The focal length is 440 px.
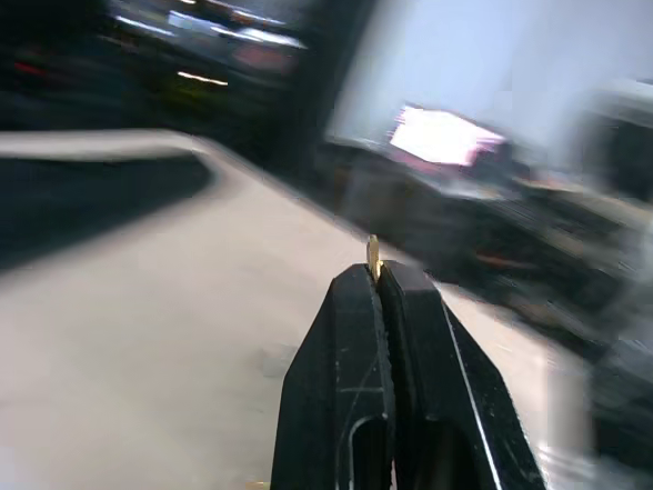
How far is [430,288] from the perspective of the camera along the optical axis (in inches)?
3.09

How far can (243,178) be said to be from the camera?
0.802 metres

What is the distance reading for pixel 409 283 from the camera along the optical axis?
0.259ft

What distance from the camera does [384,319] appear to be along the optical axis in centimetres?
7.4

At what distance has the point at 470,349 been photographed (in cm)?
6.6

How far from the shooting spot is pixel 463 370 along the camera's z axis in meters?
0.062

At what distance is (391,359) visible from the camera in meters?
0.068

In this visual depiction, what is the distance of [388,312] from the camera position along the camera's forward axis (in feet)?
0.248

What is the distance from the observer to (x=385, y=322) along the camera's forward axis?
2.90 inches
